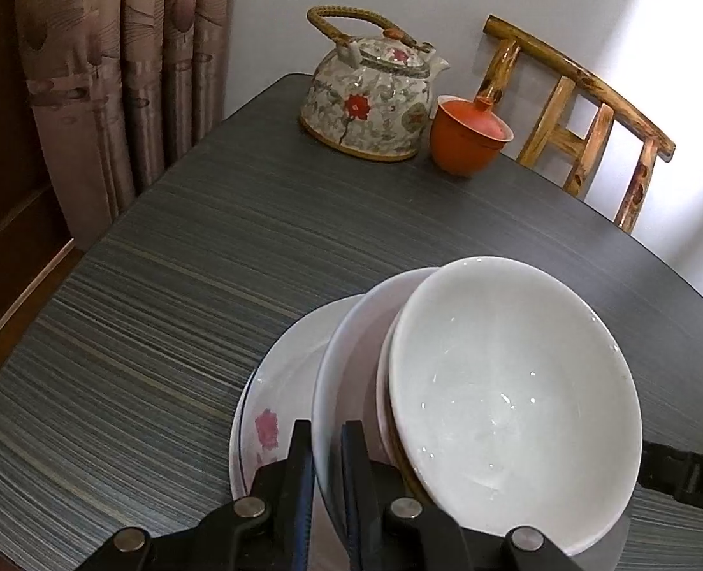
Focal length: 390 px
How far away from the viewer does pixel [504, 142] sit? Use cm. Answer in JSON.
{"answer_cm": 36.2}
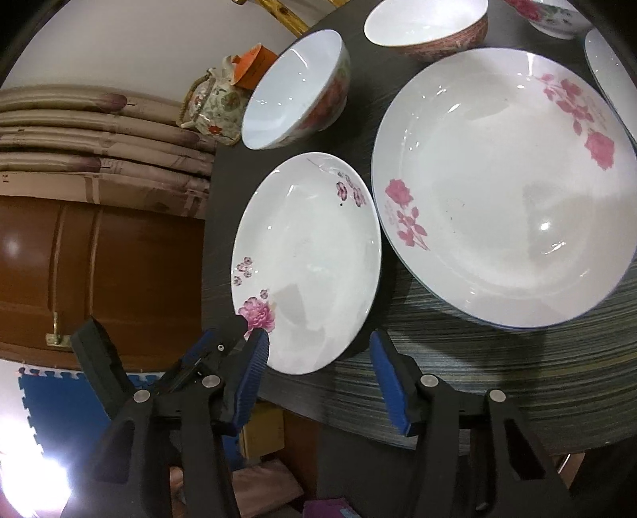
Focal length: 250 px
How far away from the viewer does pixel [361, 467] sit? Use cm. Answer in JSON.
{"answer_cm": 16.3}
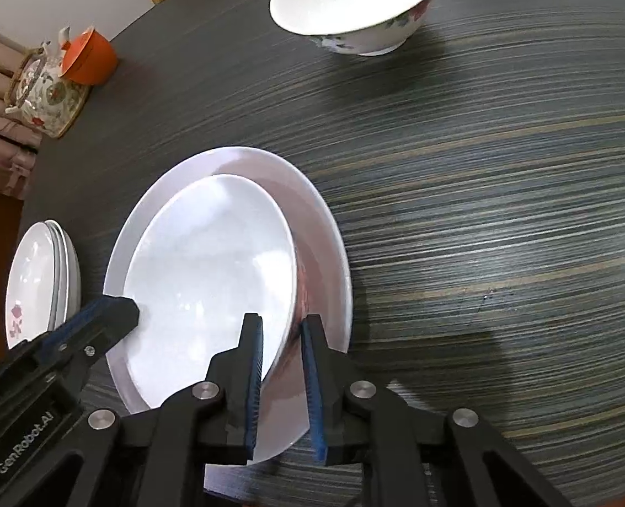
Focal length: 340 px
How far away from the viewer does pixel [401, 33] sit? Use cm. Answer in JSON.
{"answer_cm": 15.5}
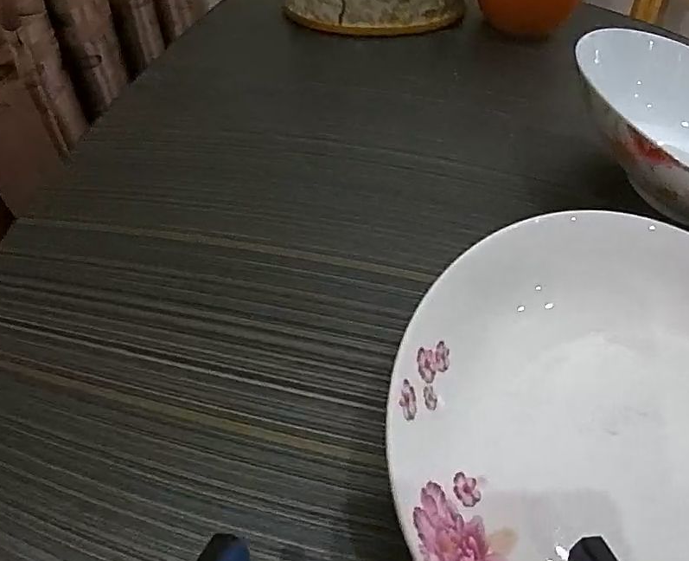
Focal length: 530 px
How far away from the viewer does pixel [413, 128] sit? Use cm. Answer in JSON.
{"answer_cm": 27.3}
